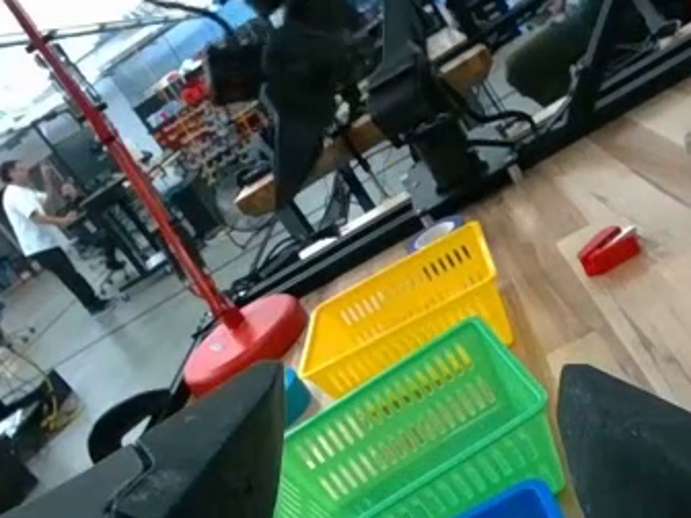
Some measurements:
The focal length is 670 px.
Query: Which is the more faraway one, the spot at pixel <576, 72> or the spot at pixel <293, 79>?
(A) the spot at pixel <293, 79> (B) the spot at pixel <576, 72>
Result: (B)
Query: how far away is the spot at pixel <508, 459> from the camera in this shot
(A) 14.0 cm (B) 30.4 cm (C) 65.8 cm
Result: (B)
Query: please estimate depth for the spot at pixel <379, 284>
(A) 37.2 cm (B) 15.7 cm (C) 24.2 cm (D) 57.3 cm
Result: (D)
Query: Tell me the distance from the viewpoint to the spot at pixel <198, 379>.
(A) 139.6 cm (B) 36.6 cm (C) 18.7 cm (D) 71.4 cm
Result: (D)
Query: How far are the spot at pixel <508, 459> and the spot at pixel <198, 379> from each other?
(A) 207.4 cm (B) 99.1 cm (C) 434.1 cm (D) 47.4 cm
Result: (D)
Query: Farther one, the spot at pixel <428, 502> or the spot at pixel <365, 297>?
(A) the spot at pixel <365, 297> (B) the spot at pixel <428, 502>
Result: (A)
